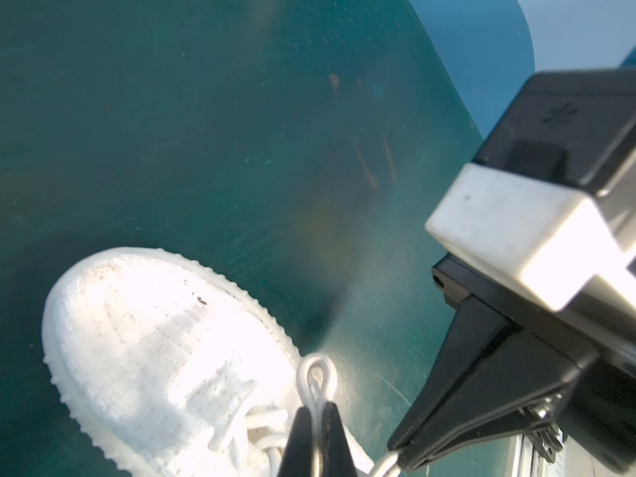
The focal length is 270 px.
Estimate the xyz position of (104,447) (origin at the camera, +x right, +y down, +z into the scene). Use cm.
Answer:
(-9.3, 8.5, 10.7)

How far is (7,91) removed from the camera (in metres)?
0.135

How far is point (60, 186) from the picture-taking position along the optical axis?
0.445ft

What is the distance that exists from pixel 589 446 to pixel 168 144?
268 mm

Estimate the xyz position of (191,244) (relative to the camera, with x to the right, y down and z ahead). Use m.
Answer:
(-0.078, 0.004, 0.164)

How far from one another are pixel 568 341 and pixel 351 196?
0.182 m

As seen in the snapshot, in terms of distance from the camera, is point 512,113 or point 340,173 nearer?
point 512,113

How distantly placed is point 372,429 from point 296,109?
0.260m

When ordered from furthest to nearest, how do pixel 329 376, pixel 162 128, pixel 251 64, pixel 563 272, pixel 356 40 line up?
pixel 356 40 → pixel 251 64 → pixel 162 128 → pixel 329 376 → pixel 563 272

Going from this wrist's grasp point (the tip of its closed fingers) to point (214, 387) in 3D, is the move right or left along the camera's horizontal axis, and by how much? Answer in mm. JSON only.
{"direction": "left", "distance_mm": 49}

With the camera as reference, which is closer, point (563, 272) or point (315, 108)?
point (563, 272)

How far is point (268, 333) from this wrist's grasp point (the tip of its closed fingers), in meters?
0.068

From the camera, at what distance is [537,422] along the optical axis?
0.110 m

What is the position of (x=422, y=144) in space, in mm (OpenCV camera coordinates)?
(137, -113, 362)

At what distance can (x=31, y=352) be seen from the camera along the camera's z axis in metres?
0.113

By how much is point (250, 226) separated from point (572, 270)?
0.549 ft

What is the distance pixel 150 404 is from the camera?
0.110 metres

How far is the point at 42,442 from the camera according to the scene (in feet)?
0.349

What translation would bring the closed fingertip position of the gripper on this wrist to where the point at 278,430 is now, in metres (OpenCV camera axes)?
(-0.017, 0.032, 0.037)

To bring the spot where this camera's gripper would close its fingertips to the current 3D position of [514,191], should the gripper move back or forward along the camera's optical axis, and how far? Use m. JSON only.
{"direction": "back", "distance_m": 0.021}

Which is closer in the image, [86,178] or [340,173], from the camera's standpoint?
[86,178]

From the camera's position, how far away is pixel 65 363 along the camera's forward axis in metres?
0.101

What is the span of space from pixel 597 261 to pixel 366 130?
261 millimetres

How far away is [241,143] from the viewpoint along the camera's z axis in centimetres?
20.3

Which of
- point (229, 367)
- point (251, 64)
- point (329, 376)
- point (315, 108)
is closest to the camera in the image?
point (329, 376)

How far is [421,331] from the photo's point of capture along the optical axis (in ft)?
0.877
